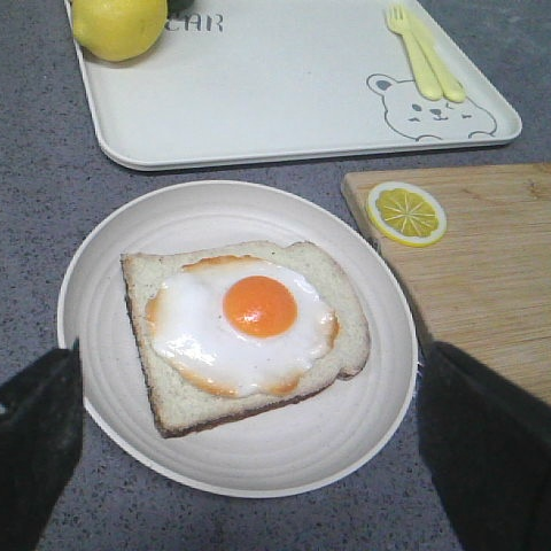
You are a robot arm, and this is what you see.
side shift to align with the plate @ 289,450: right 2.3 centimetres
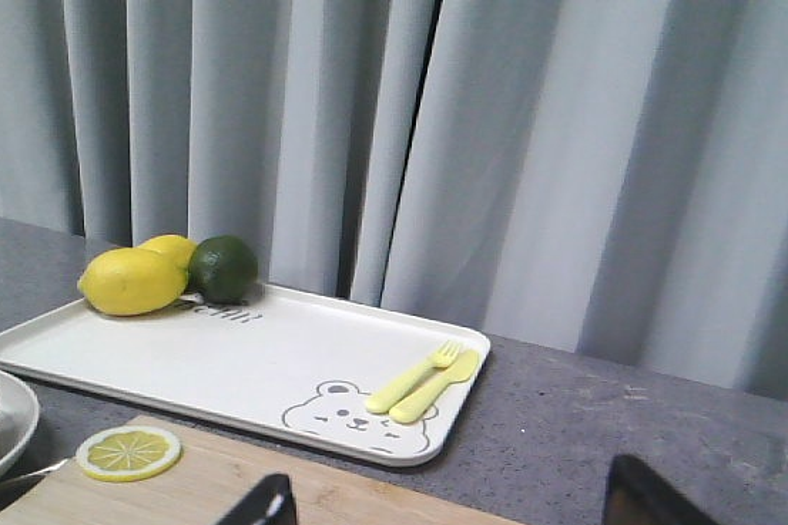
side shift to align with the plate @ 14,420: left 27.1 centimetres
